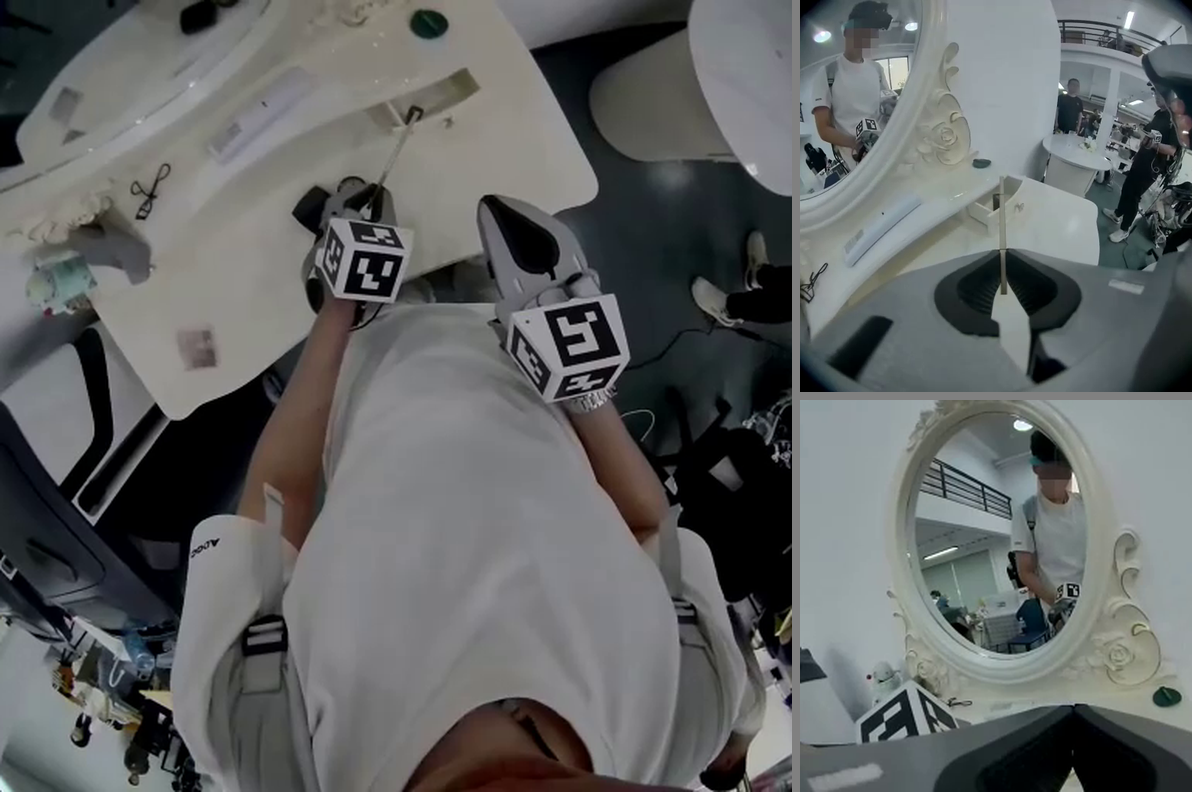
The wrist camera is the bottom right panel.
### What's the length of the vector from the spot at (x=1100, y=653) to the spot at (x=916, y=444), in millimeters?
647

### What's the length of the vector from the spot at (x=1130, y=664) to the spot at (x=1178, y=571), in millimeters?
209

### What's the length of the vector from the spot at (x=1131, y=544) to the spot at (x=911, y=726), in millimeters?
388

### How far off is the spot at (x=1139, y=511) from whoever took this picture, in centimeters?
32.7

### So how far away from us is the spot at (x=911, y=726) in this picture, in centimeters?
13.8

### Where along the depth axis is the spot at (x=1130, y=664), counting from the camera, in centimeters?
35.5

